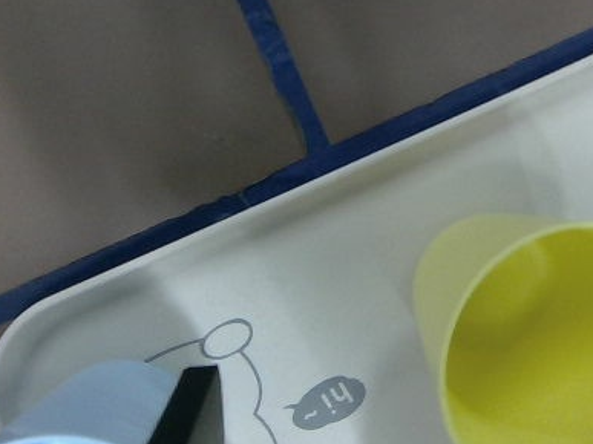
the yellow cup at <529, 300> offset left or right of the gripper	0.054 m right
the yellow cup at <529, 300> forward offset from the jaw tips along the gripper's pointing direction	0.108 m
